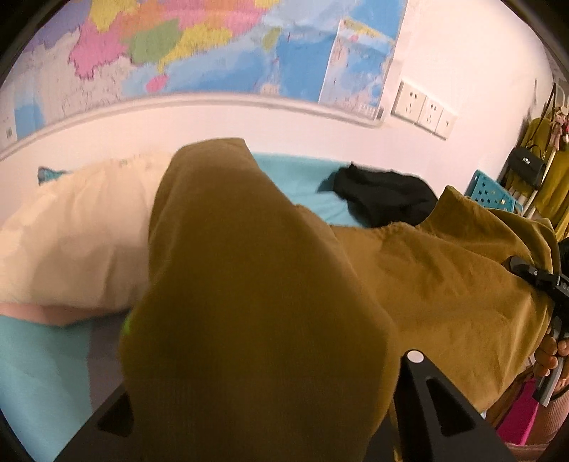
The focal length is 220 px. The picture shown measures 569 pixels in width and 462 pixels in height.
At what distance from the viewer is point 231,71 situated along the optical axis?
0.25 metres

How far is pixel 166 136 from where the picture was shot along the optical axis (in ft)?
0.96

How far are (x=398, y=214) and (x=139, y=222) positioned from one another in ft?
1.27

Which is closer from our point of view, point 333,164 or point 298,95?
point 298,95

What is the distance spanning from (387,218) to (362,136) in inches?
7.33

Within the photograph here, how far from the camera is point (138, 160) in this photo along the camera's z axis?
24.4cm

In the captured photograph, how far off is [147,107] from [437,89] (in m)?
0.61

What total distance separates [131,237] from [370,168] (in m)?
0.47

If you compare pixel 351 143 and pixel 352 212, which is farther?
pixel 351 143

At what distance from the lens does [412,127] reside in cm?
39.7

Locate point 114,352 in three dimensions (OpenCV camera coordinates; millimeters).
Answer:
(-156, 101, 135)

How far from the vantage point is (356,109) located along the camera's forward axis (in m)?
0.35

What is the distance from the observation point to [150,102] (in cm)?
24.1

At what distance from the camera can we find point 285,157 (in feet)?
1.25

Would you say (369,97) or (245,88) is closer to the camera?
(245,88)

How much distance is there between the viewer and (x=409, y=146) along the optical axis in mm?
433

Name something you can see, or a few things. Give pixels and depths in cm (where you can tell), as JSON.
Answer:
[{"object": "turquoise bed", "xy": [303, 177], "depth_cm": 40.3}, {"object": "black garment", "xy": [387, 199], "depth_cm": 36.7}, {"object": "cream pillow", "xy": [71, 235]}]

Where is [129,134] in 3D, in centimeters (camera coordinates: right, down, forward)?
(-25.9, -17.9, 26.2)
